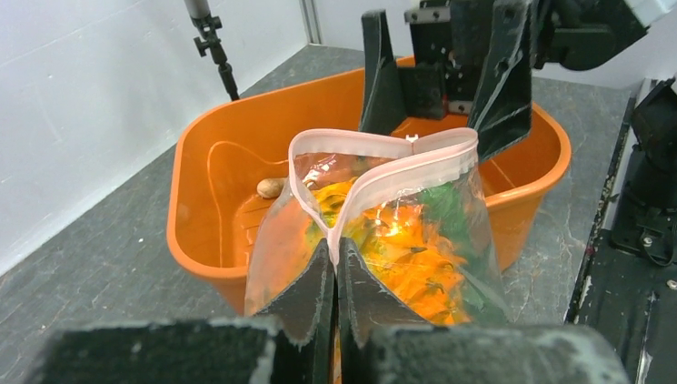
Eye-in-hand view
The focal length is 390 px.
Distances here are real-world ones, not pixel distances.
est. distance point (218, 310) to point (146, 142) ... 16.5 inches.
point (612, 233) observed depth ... 18.4 inches.
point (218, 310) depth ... 19.0 inches.
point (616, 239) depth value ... 18.1 inches.
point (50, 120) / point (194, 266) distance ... 18.5 inches.
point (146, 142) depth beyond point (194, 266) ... 16.9 inches.
